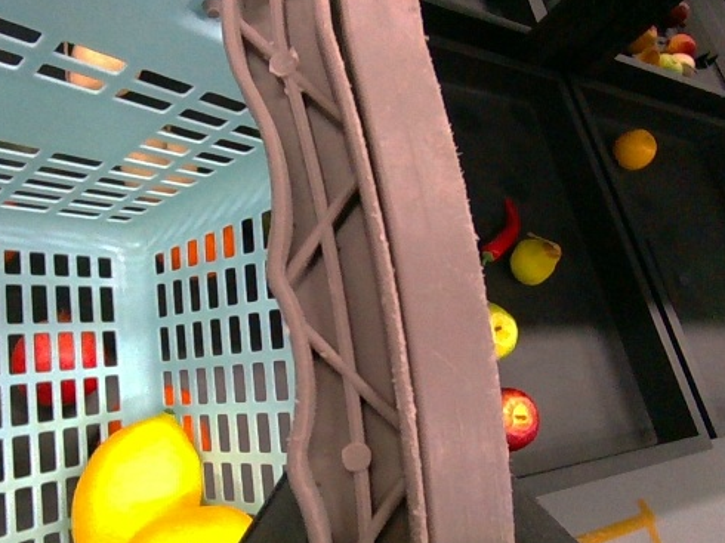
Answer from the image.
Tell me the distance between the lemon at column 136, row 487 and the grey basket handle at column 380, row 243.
about 26.3 cm
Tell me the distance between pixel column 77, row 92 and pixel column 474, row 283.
about 17.6 cm
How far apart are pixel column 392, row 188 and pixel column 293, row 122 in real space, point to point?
about 1.9 cm
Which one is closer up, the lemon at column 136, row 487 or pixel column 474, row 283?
pixel column 474, row 283
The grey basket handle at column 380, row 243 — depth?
about 6.9 cm
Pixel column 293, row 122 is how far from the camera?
about 8.0 cm
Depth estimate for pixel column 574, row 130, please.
about 115.2 cm
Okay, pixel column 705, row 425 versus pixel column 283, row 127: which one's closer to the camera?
pixel column 283, row 127
